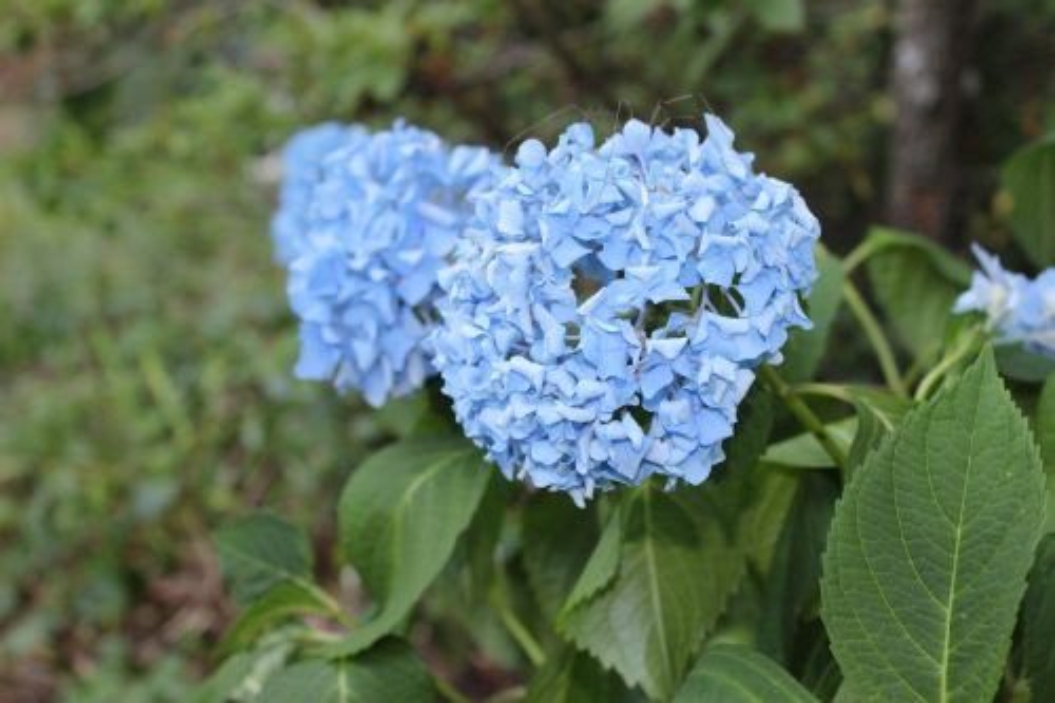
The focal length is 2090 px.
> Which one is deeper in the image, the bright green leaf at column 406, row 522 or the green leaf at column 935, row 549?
The bright green leaf
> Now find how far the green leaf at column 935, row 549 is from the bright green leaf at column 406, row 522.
27.1cm
